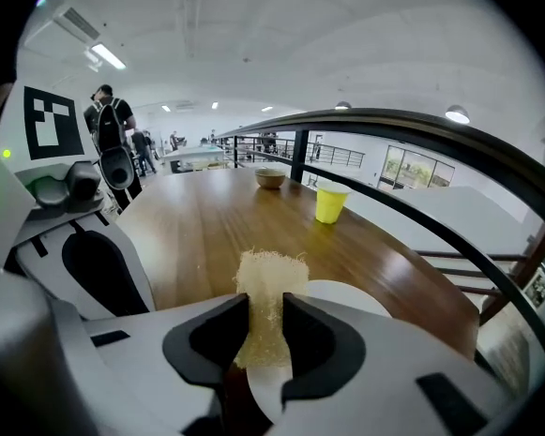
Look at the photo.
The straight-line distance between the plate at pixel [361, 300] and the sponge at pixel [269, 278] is 120 mm.
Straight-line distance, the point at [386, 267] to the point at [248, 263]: 236 mm.
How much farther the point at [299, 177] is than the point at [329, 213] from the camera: 448 mm.
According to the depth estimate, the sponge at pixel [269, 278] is 116 mm from the camera.
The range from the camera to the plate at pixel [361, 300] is 139 mm.
